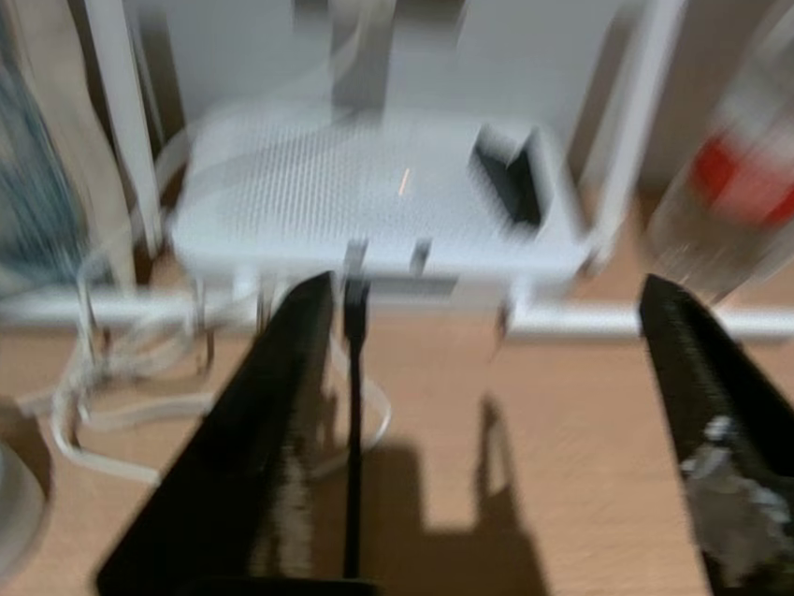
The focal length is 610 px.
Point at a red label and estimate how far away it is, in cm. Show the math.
Position in the image: (754, 192)
Edge pixels: (749, 221), (766, 158)
Apparent size = sqrt((766 - 749)^2 + (221 - 158)^2) = 65 px
Physical size: about 3.1 cm
Distance = focal length * physical size / apparent size = 610 * 3.1 / 65 = 29.1 cm
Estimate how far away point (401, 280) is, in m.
0.303
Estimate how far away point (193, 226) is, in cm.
30.9
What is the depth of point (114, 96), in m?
0.256
